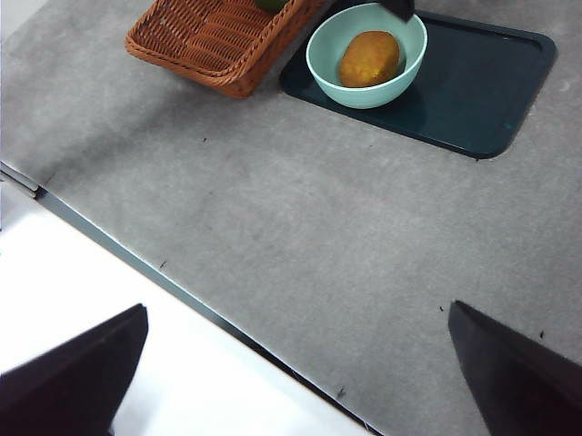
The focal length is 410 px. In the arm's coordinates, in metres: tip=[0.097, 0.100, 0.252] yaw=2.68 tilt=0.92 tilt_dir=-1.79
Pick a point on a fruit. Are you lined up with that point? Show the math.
Fruit: pixel (368, 64)
Spot straight below the gripper: (384, 399)
Error right in the picture ≈ 0.018 m (measured in the arm's xy plane; from this camera angle, the point appears left of the landing spot)
Error up in the picture ≈ 0.306 m
Picture right, in the arm's axes = (cos(yaw), sin(yaw)) = (cos(2.68), sin(2.68)) = (-0.895, 0.445)
Picture up, in the arm's axes = (-sin(yaw), cos(yaw)) = (-0.445, -0.895)
Move = error right × picture right + error up × picture up = 0.018 × (-0.895, 0.445) + 0.306 × (-0.445, -0.895) = (-0.152, -0.266) m
New position = tip + move = (0.097, 0.100) + (-0.152, -0.266) = (-0.055, -0.166) m
Length of the move = √((-0.152)² + (-0.266)²) = 0.306 m
Lined up (within 0.02 m)? 0.306 ≥ 0.02, so no
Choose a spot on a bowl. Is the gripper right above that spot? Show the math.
Bowl: pixel (330, 40)
Spot straight below the gripper: (384, 399)
Error right in the picture ≈ -0.020 m
Error up in the picture ≈ 0.354 m
Picture right, in the arm's axes = (cos(yaw), sin(yaw)) = (cos(2.68), sin(2.68)) = (-0.895, 0.445)
Picture up, in the arm's axes = (-sin(yaw), cos(yaw)) = (-0.445, -0.895)
Move = error right × picture right + error up × picture up = -0.020 × (-0.895, 0.445) + 0.354 × (-0.445, -0.895) = (-0.140, -0.326) m
New position = tip + move = (0.097, 0.100) + (-0.140, -0.326) = (-0.043, -0.226) m
Length of the move = √((-0.140)² + (-0.326)²) = 0.355 m
Lined up (within 0.02 m)? 0.355 ≥ 0.02, so no
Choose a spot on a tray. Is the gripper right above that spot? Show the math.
Tray: pixel (467, 100)
Spot straight below the gripper: (384, 399)
Error right in the picture ≈ 0.110 m
Error up in the picture ≈ 0.277 m
Picture right, in the arm's axes = (cos(yaw), sin(yaw)) = (cos(2.68), sin(2.68)) = (-0.895, 0.445)
Picture up, in the arm's axes = (-sin(yaw), cos(yaw)) = (-0.445, -0.895)
Move = error right × picture right + error up × picture up = 0.110 × (-0.895, 0.445) + 0.277 × (-0.445, -0.895) = (-0.222, -0.199) m
New position = tip + move = (0.097, 0.100) + (-0.222, -0.199) = (-0.125, -0.099) m
Length of the move = √((-0.222)² + (-0.199)²) = 0.298 m
Lined up (within 0.02 m)? 0.298 ≥ 0.02, so no
